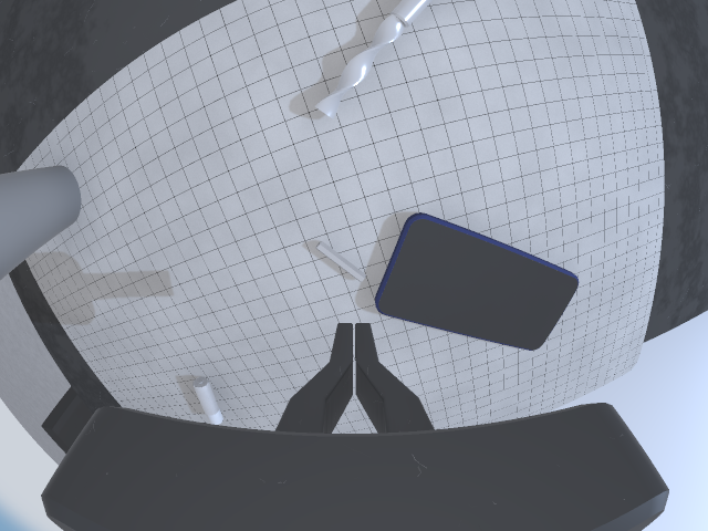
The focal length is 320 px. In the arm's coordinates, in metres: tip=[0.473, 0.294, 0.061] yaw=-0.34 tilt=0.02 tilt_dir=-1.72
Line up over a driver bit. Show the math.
Driver bit: at (341, 261)
Going straight down, the gripper lands at: (353, 275)
Gap right in the image ≈ -0.007 m
Gap up in the image ≈ 0.010 m
Image right, in the arm's axes = (cos(yaw), sin(yaw)) = (cos(-0.34), sin(-0.34)) = (0.943, -0.333)
Image up, in the arm's axes = (-sin(yaw), cos(yaw)) = (0.333, 0.943)
Move = gap right × image right + gap up × image up = -0.007 × (0.943, -0.333) + 0.010 × (0.333, 0.943) = (-0.003, 0.012) m
Goal = tip + move = (0.473, 0.294) + (-0.003, 0.012) = (0.470, 0.306) m
Length of the move = √((-0.003)² + 0.012²) = 0.012 m
Lined up before moving (within 0.02 m)? 0.012 < 0.02, so yes
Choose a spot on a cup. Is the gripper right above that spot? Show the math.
Cup: at (34, 210)
Going straight down, the gripper lands at: (353, 275)
Gap right in the image ≈ -0.195 m
Gap up in the image ≈ 0.067 m
Image right, in the arm's axes = (cos(yaw), sin(yaw)) = (cos(-0.34), sin(-0.34)) = (0.943, -0.333)
Image up, in the arm's axes = (-sin(yaw), cos(yaw)) = (0.333, 0.943)
Move = gap right × image right + gap up × image up = -0.195 × (0.943, -0.333) + 0.067 × (0.333, 0.943) = (-0.162, 0.128) m
Goal = tip + move = (0.473, 0.294) + (-0.162, 0.128) = (0.311, 0.422) m
Length of the move = √((-0.162)² + 0.128²) = 0.206 m
Lined up (within 0.02 m)? 0.206 ≥ 0.02, so no
